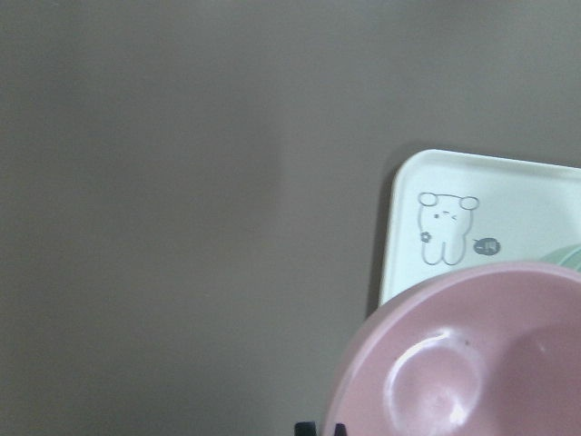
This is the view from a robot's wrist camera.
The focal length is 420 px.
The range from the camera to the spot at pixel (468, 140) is 37.6 centimetres.
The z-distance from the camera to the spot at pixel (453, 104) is 37.2 centimetres.
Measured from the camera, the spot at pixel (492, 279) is 18.1 centimetres away.
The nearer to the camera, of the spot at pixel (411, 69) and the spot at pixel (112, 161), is the spot at pixel (112, 161).
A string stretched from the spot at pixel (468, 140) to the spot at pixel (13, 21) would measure 36.7 centimetres.
